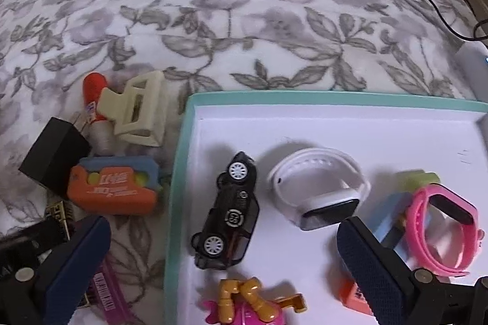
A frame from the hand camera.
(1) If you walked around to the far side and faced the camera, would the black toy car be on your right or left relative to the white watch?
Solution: right
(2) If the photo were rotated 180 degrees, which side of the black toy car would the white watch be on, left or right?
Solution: left
